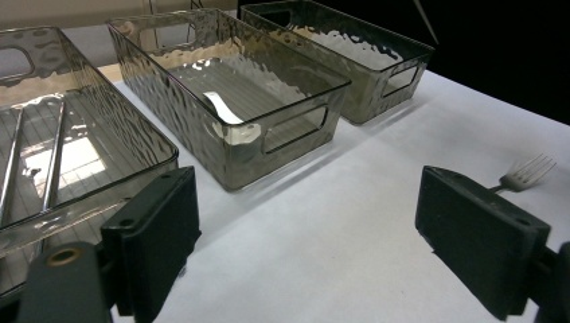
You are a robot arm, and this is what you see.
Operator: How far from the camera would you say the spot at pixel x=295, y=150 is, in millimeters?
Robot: 297 mm
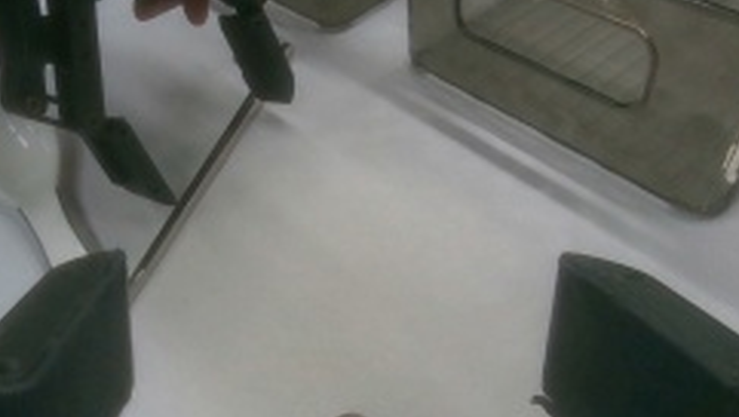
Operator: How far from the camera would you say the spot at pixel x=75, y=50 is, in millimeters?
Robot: 220 mm
